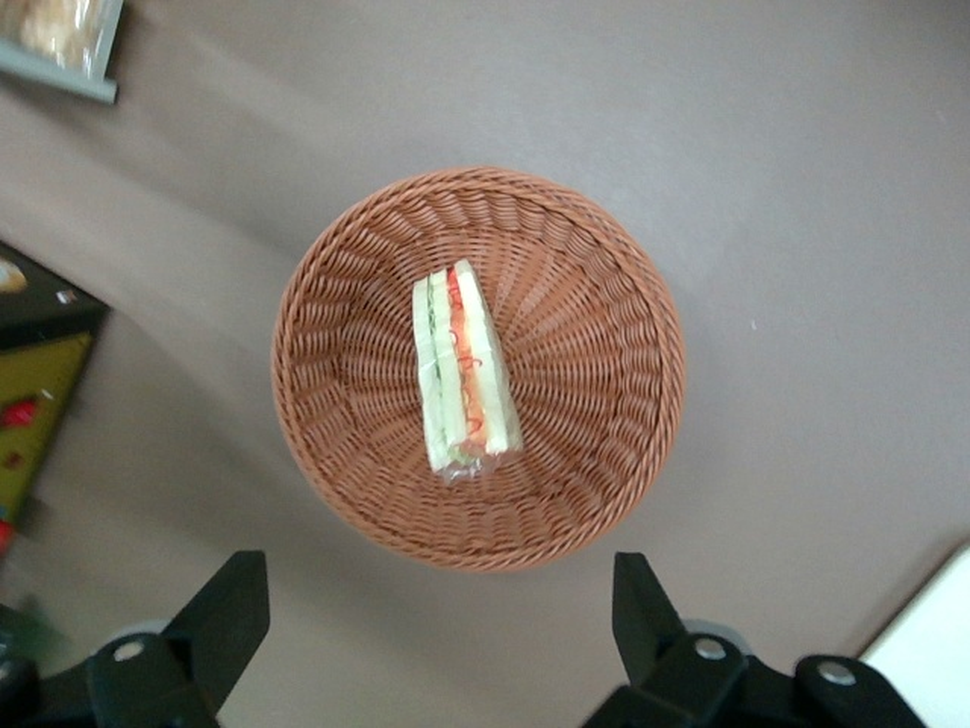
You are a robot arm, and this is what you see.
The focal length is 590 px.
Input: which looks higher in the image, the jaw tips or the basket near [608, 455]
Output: The basket near [608, 455] is higher in the image.
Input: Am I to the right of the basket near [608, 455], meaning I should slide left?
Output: no
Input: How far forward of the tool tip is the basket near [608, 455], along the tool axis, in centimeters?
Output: Close to 28.0 centimeters.
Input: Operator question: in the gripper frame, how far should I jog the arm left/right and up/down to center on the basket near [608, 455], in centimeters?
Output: The gripper should go 10.5 centimeters right and 5.9 centimeters down.
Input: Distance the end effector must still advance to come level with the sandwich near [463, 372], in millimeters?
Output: Estimated 214 millimeters.
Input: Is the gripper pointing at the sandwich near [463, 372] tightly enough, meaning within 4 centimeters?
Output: yes
